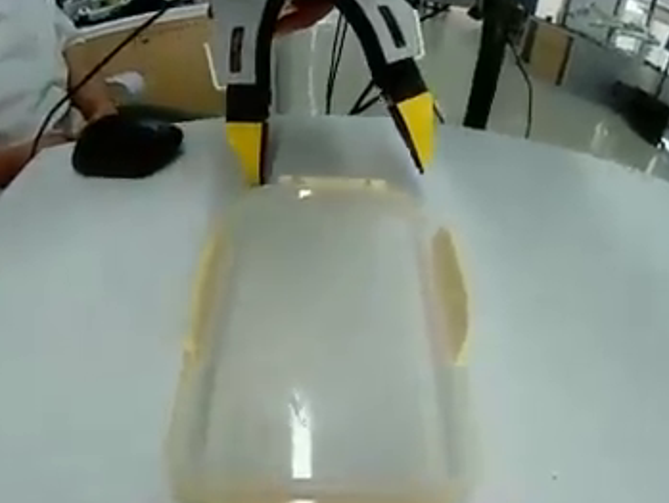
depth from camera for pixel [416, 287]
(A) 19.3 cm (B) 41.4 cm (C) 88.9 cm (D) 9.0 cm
(A) 19.3 cm
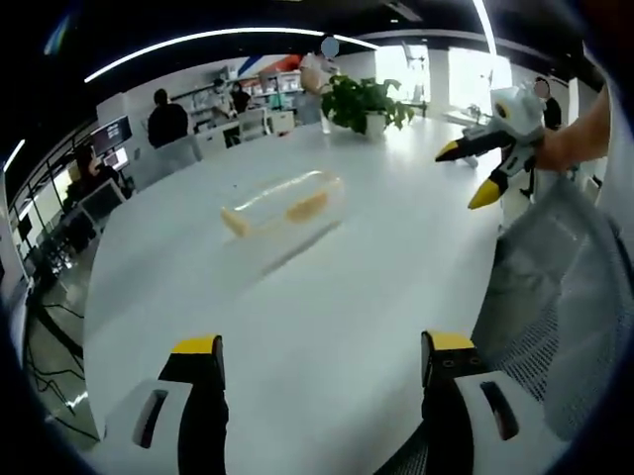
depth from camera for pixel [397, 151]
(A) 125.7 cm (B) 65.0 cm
(B) 65.0 cm
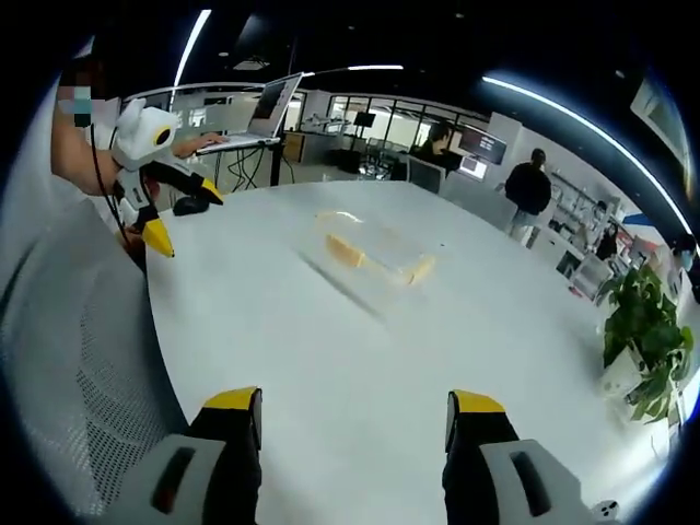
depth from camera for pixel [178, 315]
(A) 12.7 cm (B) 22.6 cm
(B) 22.6 cm
